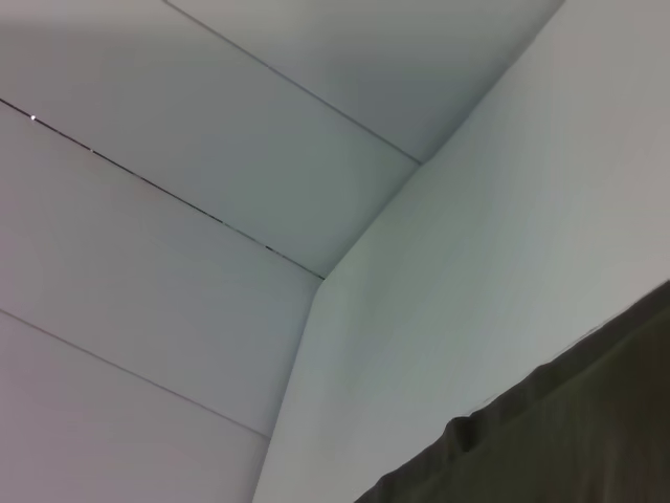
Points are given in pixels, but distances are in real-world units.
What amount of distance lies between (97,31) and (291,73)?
31.1cm

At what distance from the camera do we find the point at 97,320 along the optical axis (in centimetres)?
103.5

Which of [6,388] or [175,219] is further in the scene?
[175,219]

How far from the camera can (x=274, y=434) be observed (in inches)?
42.48

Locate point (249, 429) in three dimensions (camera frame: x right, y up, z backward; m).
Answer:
(-0.155, -0.295, -1.073)

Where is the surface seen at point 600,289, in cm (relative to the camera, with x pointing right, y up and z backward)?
(18.9, -2.6, -46.8)

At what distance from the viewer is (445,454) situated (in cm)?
54.4

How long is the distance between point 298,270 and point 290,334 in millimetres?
146

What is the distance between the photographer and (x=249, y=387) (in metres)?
1.110

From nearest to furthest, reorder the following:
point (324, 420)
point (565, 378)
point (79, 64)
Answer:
point (565, 378), point (324, 420), point (79, 64)

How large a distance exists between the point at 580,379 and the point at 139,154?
93.6cm

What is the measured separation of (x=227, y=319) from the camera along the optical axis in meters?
1.155

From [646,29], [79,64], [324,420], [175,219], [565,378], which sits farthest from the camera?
[175,219]

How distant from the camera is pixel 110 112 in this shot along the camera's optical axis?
43.52 inches

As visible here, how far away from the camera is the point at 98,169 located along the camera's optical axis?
1.172 meters

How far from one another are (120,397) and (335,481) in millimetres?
425

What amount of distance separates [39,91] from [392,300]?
2.352 ft

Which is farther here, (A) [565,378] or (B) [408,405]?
(B) [408,405]

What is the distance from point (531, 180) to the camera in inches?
26.29

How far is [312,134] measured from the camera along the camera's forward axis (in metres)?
1.066

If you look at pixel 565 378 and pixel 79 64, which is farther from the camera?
pixel 79 64

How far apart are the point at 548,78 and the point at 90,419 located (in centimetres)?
79.7

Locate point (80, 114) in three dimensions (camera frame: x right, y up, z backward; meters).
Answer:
(-0.456, 0.243, -1.117)
